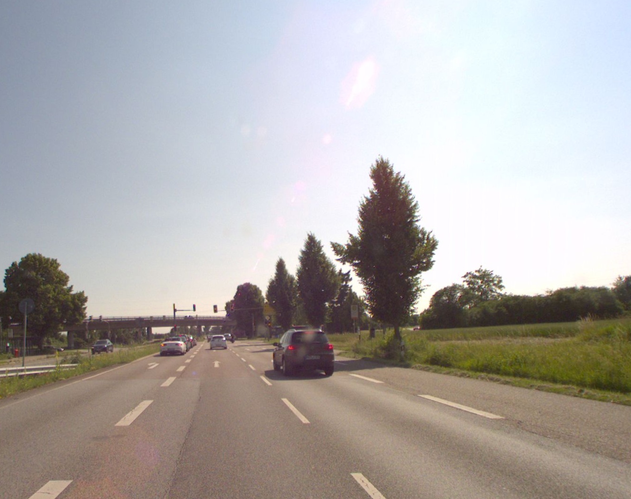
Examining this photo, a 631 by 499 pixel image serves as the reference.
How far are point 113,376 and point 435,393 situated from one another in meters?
11.6

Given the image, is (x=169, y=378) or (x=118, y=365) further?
(x=118, y=365)

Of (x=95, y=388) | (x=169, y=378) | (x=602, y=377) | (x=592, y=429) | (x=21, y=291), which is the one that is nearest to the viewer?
(x=592, y=429)

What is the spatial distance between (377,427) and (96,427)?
4.67 m

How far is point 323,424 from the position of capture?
7.52 m

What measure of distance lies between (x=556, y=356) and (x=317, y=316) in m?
32.4

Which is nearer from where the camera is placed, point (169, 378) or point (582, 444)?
point (582, 444)

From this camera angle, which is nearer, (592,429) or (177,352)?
(592,429)

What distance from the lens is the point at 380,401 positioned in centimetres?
1009

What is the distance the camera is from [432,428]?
7.43 metres

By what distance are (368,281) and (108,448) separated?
2447cm

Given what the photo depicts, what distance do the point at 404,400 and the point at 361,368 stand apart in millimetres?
9545

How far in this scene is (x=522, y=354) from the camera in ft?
57.4

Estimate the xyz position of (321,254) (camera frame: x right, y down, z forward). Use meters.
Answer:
(0.25, 0.61, 49.13)

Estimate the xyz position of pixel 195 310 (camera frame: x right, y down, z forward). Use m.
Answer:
(-20.30, 9.88, 74.82)

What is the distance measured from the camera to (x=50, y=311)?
56164 millimetres

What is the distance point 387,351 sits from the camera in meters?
27.5

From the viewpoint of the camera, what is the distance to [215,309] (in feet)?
252

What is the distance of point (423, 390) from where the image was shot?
1220 centimetres

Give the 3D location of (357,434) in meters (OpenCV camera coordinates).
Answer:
(0.62, 2.73, 6.84)

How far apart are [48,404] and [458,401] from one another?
9.12 m

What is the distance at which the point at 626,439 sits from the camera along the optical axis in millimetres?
6964

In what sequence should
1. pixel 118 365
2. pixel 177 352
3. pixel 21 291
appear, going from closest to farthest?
1. pixel 118 365
2. pixel 177 352
3. pixel 21 291
